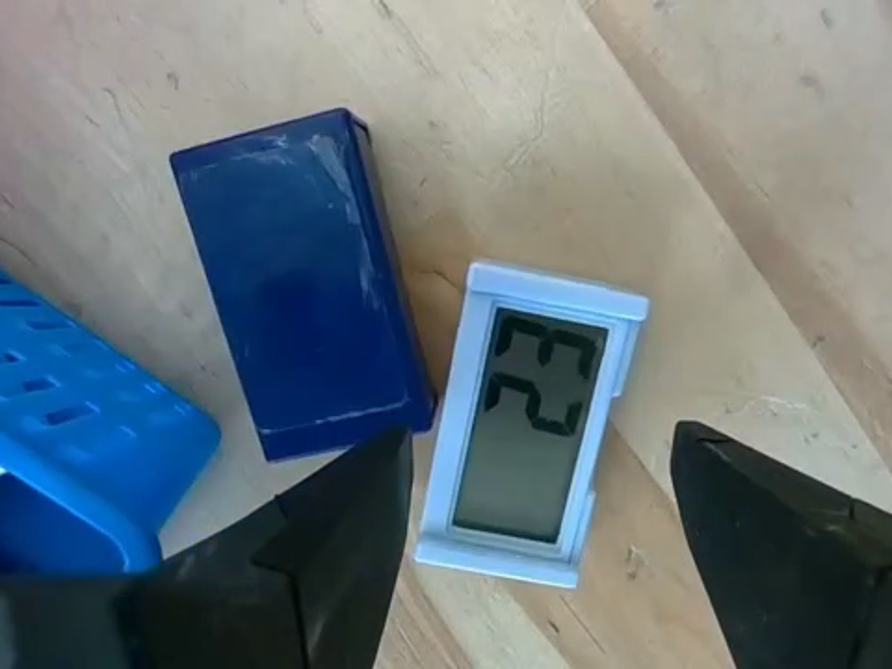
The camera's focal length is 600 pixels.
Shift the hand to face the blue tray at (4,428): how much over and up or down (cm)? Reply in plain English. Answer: Shift it 7.3 centimetres left and 1.9 centimetres up.
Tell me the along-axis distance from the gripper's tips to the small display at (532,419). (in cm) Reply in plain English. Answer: 1.2 centimetres from the fingertips.
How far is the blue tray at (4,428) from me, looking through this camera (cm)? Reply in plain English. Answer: Its depth is about 7.7 centimetres.
